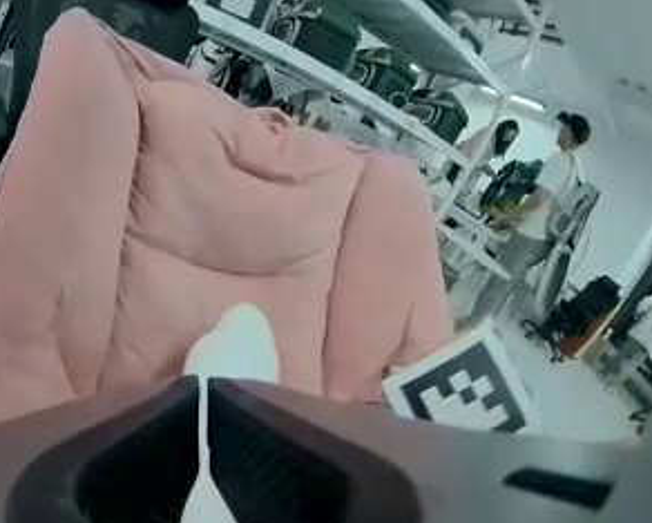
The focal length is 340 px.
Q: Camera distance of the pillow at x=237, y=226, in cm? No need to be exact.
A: 42
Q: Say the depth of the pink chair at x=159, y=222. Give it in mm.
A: 354
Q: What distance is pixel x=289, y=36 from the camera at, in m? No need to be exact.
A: 1.19
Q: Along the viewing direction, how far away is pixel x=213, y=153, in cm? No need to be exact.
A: 37
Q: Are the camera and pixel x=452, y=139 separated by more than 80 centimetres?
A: Yes.
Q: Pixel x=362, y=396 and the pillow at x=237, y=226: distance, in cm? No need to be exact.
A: 33
